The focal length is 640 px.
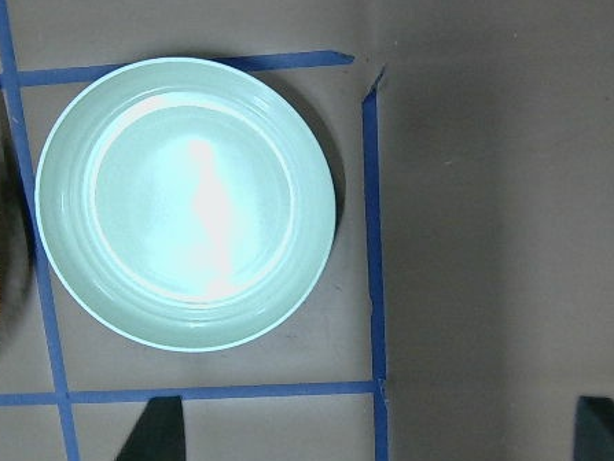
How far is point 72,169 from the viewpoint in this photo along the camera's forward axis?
43.1cm

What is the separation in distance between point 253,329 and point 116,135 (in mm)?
162

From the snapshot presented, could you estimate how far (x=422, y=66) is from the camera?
414mm

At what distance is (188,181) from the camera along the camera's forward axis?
0.44 metres

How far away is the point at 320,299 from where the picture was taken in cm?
46.6

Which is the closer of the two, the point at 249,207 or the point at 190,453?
the point at 249,207

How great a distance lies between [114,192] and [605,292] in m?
0.35

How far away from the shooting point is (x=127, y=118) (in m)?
0.42

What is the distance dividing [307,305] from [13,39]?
269 mm

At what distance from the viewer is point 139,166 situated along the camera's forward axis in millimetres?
437

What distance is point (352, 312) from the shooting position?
0.47m

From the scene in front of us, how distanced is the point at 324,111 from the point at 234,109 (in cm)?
6.0

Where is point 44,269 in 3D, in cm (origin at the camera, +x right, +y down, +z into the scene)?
(-18.9, 2.8, 46.9)

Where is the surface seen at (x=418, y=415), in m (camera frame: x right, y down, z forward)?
(0.084, 0.139, 0.489)

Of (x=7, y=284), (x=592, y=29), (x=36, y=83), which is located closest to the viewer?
(x=592, y=29)

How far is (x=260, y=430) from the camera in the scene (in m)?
0.50

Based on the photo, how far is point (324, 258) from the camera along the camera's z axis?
43.1 centimetres

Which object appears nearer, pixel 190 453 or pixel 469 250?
pixel 469 250

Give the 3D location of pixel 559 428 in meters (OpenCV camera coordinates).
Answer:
(0.191, 0.150, 0.487)

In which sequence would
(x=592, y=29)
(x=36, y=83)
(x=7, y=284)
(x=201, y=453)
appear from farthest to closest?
1. (x=201, y=453)
2. (x=7, y=284)
3. (x=36, y=83)
4. (x=592, y=29)

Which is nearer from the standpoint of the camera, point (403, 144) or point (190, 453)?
point (403, 144)

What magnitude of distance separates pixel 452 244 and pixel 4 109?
321mm

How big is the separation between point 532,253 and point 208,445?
0.934ft
